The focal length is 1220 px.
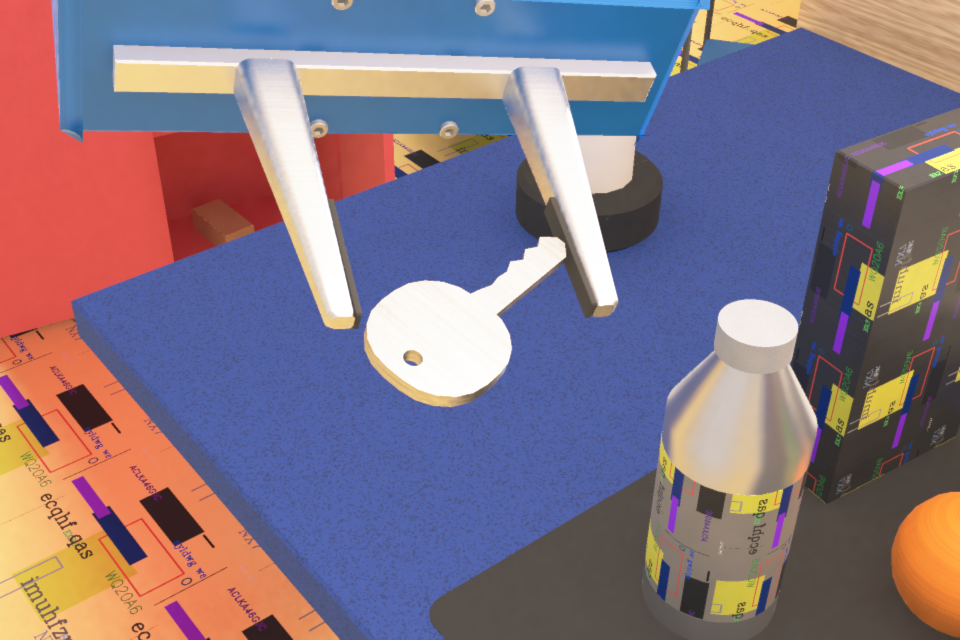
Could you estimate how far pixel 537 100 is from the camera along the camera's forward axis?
28.9cm

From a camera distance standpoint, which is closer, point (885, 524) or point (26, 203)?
point (885, 524)

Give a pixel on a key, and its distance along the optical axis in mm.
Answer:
(453, 331), 242 mm

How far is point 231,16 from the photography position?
0.270m

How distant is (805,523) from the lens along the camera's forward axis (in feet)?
1.936

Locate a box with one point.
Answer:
(884, 307)

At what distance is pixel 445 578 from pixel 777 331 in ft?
0.652

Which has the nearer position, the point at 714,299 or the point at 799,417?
the point at 799,417

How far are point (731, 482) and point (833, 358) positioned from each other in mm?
118

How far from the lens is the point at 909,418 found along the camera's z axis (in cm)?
60.0

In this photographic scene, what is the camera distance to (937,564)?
0.509 m

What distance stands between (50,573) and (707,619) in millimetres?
1144

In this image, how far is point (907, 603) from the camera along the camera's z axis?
529 mm

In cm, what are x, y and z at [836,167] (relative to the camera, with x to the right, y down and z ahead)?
(15.2, -6.5, 52.2)

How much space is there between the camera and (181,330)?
2.323 feet

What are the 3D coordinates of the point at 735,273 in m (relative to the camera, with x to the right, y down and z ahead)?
(0.159, -0.029, 0.761)

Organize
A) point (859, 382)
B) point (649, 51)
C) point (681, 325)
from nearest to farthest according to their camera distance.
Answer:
point (649, 51) → point (859, 382) → point (681, 325)

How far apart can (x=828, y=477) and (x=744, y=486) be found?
13.5cm

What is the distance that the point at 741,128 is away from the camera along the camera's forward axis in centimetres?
91.4
